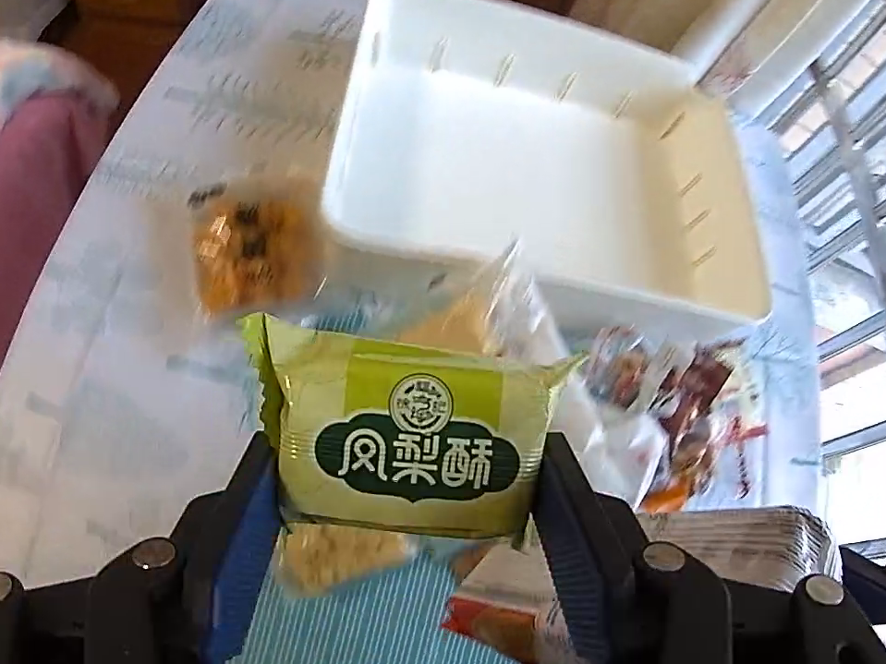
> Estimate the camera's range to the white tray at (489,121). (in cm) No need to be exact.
47 centimeters
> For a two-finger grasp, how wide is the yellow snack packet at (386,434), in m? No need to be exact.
0.04 meters
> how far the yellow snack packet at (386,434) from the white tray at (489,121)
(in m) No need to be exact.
0.42 meters
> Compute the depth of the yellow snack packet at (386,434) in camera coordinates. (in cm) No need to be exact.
11 centimeters
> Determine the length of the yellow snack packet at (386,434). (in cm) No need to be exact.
6 centimeters
